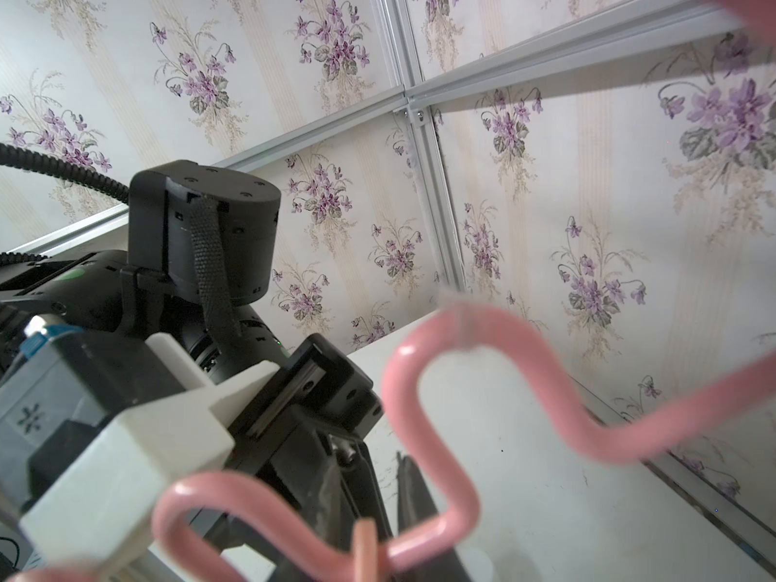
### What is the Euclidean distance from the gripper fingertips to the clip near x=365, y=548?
Around 0.025 m to the clip near x=365, y=548.

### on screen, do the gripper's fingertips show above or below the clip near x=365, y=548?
The gripper's fingertips appear above the clip near x=365, y=548 in the picture.

